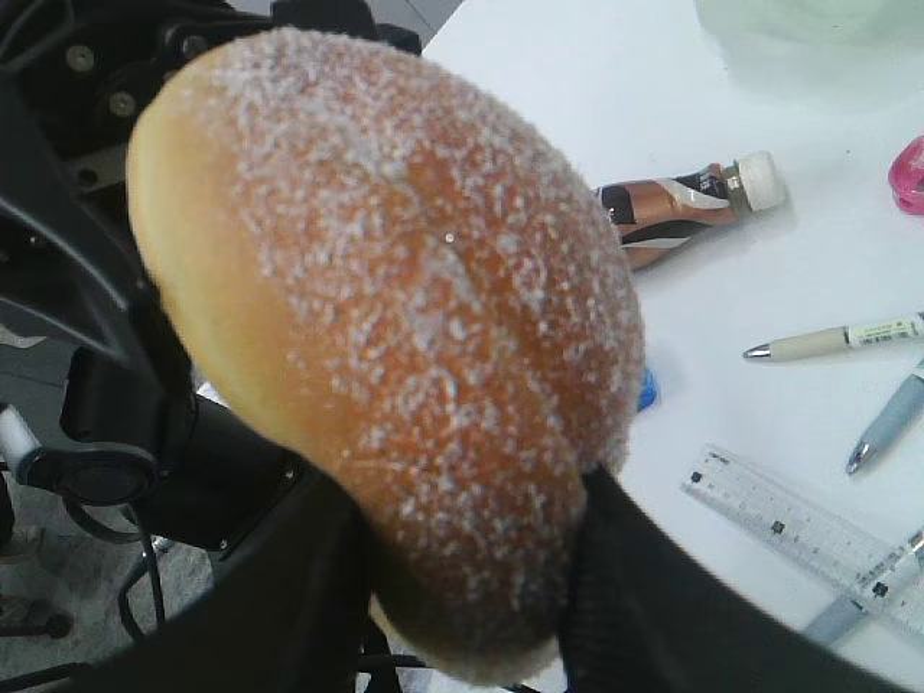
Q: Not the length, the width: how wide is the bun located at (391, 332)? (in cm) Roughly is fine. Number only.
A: 8
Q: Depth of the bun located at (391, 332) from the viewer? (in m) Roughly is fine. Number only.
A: 0.08
